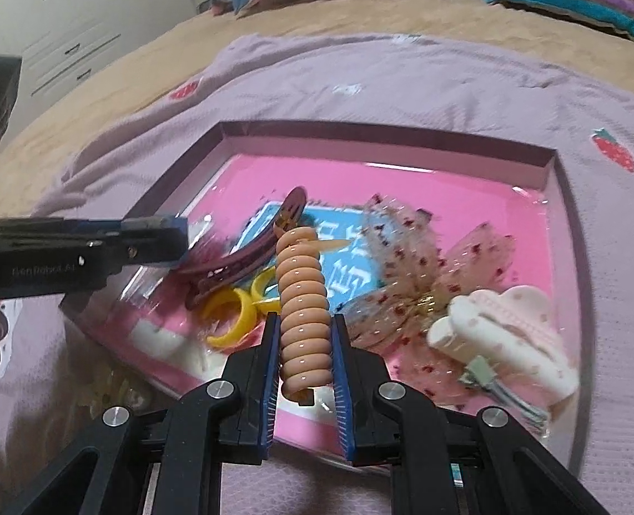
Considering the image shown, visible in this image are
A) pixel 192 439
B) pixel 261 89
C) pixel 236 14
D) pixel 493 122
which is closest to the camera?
pixel 192 439

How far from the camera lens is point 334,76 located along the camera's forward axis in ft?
1.29

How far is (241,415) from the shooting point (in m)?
0.07

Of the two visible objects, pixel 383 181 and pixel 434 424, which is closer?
pixel 434 424

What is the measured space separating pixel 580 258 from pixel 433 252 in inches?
3.57

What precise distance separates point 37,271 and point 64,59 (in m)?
2.32

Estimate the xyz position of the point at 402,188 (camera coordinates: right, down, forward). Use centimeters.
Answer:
(6.5, -5.2, 25.0)

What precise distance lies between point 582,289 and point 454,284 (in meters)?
0.08

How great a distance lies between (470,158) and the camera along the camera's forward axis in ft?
0.78

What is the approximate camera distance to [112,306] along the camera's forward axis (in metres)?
0.22

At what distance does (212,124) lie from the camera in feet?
1.16

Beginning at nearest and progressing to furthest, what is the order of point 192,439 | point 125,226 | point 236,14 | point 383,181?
point 192,439, point 125,226, point 383,181, point 236,14

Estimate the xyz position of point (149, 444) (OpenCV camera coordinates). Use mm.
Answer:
(-37, 43, 62)

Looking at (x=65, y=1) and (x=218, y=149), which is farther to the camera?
(x=65, y=1)

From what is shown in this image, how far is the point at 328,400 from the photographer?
0.16 meters

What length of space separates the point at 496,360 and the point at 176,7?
117.45 inches

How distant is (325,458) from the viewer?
0.12 m

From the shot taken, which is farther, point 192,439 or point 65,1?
point 65,1

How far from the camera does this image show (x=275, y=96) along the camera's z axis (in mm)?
381

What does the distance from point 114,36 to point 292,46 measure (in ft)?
7.00

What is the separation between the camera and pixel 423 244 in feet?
0.55

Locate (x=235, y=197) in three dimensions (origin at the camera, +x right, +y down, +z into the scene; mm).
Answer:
(-68, -50, 278)

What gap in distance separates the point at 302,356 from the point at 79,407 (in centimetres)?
18.6
